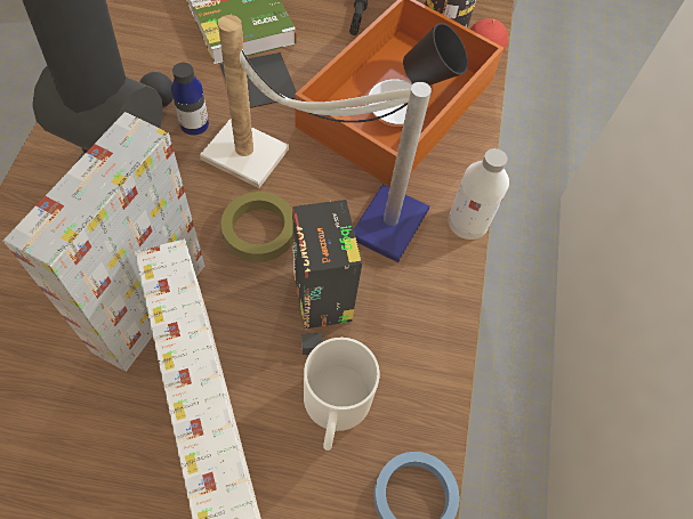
distance camera the box at pixel (325,262)
73.4 centimetres
Camera distance of point (683,311)?
96.0 centimetres
Can you estimate how far the box at pixel (325,262) is from the bottle at pixel (480,195)?
26.0 centimetres
What depth would a depth sensor at the camera report for the bottle at pixel (480,195)?
86.6 centimetres
Where along the depth axis is point (138,350), counting from the camera?
83.0 centimetres
What's the 3D distance point (138,350) to point (125,406)?
7.3 centimetres
